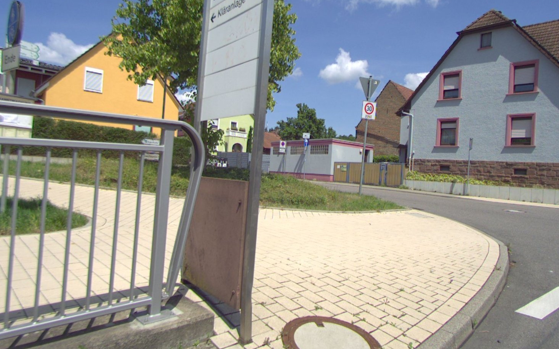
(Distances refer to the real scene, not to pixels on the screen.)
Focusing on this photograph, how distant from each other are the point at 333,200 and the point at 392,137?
28.5 m

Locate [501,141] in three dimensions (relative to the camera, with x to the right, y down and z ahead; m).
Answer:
(12.47, -1.81, 21.09)

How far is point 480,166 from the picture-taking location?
21762 millimetres

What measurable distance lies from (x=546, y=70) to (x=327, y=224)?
18870 mm

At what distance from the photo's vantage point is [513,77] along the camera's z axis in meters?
20.7

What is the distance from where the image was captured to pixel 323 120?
54.8 meters

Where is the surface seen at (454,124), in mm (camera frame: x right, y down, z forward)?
(10760, -2973, 23176)

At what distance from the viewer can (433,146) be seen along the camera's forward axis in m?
23.8

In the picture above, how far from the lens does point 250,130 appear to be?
175 feet

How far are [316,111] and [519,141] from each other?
36.4 m

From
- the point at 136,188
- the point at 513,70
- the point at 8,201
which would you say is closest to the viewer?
the point at 8,201

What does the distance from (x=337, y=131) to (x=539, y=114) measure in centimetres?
4251

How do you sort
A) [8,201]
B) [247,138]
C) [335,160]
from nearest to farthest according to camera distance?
[8,201]
[335,160]
[247,138]

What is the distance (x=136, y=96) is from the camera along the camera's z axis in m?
27.5

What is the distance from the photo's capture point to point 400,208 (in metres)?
11.3

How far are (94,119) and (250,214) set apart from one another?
603 centimetres

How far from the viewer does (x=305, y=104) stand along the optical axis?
56138 mm

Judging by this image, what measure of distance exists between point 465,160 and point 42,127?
77.5 feet

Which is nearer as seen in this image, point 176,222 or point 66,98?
point 176,222

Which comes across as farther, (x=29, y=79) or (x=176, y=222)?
(x=29, y=79)

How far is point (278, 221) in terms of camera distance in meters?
7.43

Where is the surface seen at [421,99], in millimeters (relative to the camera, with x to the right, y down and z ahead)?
(9287, -4712, 24554)

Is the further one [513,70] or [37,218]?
[513,70]
